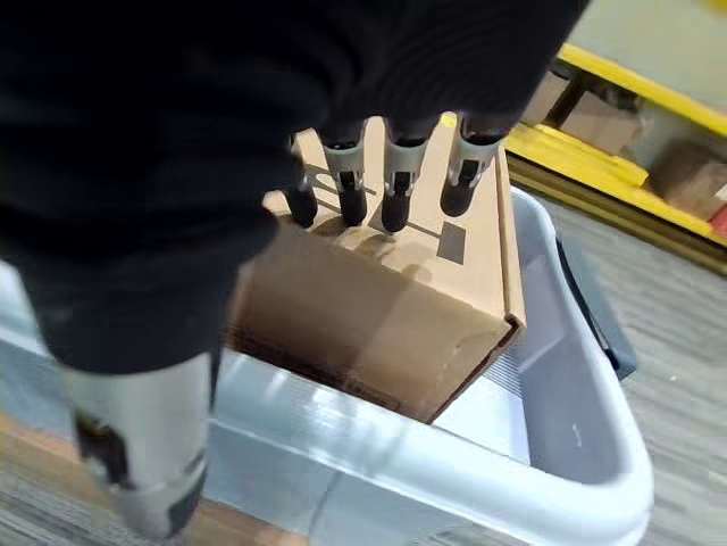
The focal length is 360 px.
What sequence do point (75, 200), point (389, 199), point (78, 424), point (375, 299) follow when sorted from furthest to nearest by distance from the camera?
point (375, 299) → point (389, 199) → point (78, 424) → point (75, 200)

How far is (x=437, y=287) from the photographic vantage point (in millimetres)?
165

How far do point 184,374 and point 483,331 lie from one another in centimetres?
14.2

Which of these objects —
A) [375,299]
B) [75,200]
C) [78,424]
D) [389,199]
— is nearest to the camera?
[75,200]

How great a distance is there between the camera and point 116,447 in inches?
2.71

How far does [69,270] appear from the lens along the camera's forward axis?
4.9 centimetres

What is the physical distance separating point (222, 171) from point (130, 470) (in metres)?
0.06

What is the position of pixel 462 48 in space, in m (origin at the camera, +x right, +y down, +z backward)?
(0.022, -0.044, -0.064)

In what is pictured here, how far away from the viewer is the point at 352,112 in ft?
0.24

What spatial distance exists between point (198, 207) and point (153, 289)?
13mm

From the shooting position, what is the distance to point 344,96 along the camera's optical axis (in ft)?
0.21

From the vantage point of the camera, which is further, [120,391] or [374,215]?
[374,215]

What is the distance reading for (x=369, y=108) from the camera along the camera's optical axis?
0.237 feet

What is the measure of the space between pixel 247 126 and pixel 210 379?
5.0cm

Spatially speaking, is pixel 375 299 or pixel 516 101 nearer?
pixel 516 101

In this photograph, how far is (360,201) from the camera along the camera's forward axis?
0.516 ft

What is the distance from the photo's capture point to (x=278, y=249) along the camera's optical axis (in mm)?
171

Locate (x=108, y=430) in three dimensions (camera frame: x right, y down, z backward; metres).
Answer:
(-0.043, 0.025, -0.066)

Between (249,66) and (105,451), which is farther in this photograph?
(105,451)

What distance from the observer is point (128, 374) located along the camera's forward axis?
0.06 meters

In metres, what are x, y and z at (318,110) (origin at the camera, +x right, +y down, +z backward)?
(-0.004, -0.030, -0.060)

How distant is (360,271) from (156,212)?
12.5 cm

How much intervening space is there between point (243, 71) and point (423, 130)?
2.67 inches
